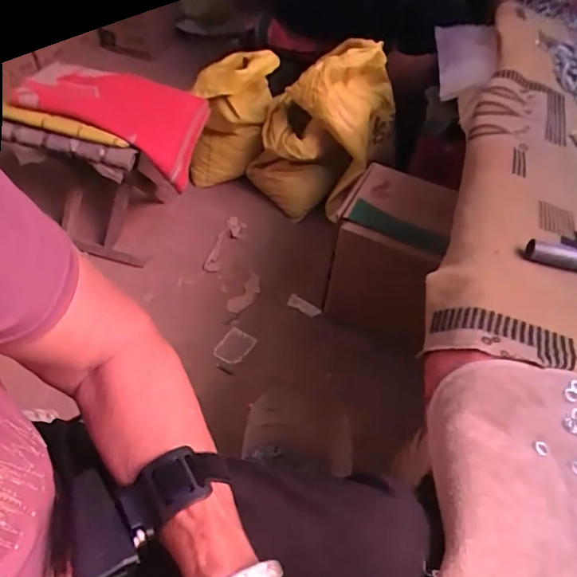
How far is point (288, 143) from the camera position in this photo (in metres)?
1.07

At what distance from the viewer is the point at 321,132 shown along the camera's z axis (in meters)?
1.03

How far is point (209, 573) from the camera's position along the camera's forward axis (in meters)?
0.27

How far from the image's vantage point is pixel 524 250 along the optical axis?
1.723 feet

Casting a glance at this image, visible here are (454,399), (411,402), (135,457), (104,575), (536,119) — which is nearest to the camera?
(104,575)

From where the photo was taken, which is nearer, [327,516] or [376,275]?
[327,516]

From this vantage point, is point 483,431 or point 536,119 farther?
point 536,119

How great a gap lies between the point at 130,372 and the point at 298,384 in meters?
0.63

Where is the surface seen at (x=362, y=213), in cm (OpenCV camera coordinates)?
(12.7, -12.9, 85.7)

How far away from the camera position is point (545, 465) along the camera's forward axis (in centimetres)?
37.8

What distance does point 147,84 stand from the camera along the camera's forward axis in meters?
1.04

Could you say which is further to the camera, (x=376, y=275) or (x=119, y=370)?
(x=376, y=275)

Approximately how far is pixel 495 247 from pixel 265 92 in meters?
0.81

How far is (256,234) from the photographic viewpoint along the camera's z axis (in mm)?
1147

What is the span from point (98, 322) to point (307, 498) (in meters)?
0.19

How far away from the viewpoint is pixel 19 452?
27.7cm

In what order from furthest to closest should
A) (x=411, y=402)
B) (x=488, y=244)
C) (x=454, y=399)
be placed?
(x=411, y=402) > (x=488, y=244) > (x=454, y=399)

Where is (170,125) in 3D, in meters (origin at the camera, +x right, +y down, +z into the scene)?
(-0.242, -0.333, 1.016)

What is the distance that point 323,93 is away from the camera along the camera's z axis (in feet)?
3.20

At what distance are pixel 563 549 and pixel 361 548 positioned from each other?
0.460 feet

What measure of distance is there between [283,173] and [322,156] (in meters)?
0.12

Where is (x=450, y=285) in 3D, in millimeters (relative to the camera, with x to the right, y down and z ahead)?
(166, -3, 508)

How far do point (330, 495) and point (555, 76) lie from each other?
756 millimetres
